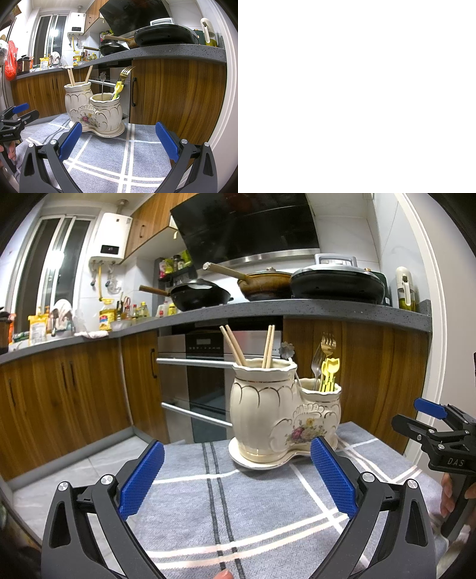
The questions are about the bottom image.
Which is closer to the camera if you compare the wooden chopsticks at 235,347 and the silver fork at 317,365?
The wooden chopsticks.
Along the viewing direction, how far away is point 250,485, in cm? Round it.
22 cm.
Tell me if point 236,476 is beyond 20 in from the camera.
Nope.
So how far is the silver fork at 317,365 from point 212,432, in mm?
551 mm.
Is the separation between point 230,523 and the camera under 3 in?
Nope.
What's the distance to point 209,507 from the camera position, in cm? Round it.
18 cm.
